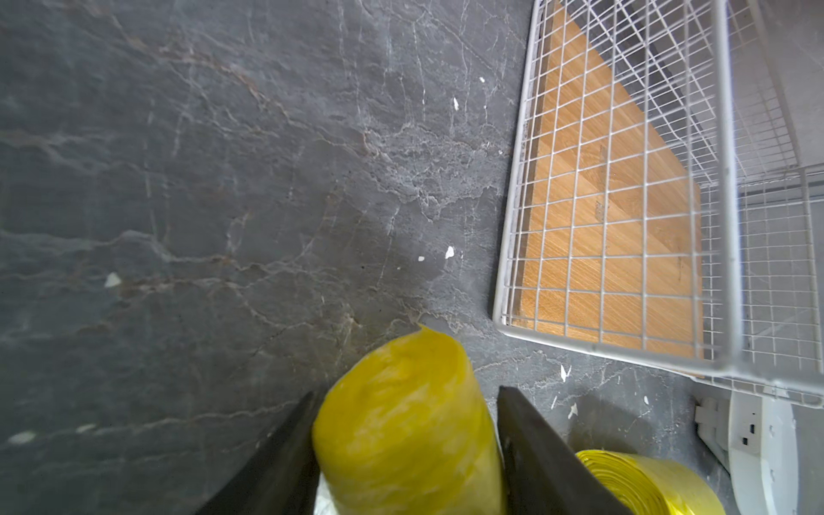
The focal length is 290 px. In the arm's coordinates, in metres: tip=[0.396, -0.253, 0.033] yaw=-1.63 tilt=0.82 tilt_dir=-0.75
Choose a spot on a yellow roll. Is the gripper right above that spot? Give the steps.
Yellow roll: at (402, 428)
Spot straight below the gripper: (411, 409)
Error right in the picture ≈ -0.015 m
Error up in the picture ≈ 0.005 m (measured parallel to the ground, though from here the point appears below the landing spot)
Picture right, in the arm's axes = (cos(yaw), sin(yaw)) = (cos(-1.63), sin(-1.63)) = (-0.059, -0.998)
Picture up, in the arm's axes = (-sin(yaw), cos(yaw)) = (0.998, -0.059)
Move = error right × picture right + error up × picture up = -0.015 × (-0.059, -0.998) + 0.005 × (0.998, -0.059) = (0.006, 0.015) m
Target = tip + move = (0.396, -0.253) + (0.006, 0.015) = (0.402, -0.238) m
Length of the move = √(0.006² + 0.015²) = 0.016 m
Lined up (within 0.02 m)? 0.016 < 0.02, so yes
